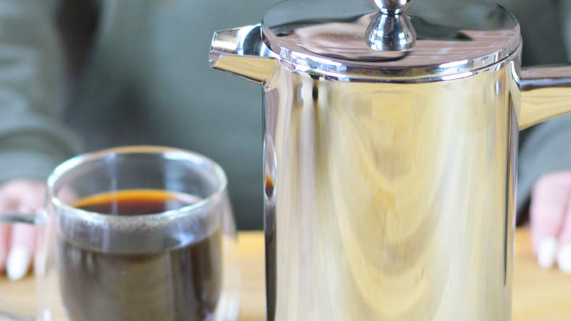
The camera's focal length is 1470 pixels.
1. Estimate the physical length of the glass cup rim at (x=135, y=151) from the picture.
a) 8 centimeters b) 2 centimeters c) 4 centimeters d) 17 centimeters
a) 8 centimeters
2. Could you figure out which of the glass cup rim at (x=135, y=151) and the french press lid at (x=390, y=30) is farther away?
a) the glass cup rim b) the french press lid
a) the glass cup rim
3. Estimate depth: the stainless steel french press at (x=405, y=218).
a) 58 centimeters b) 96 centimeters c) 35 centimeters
a) 58 centimeters
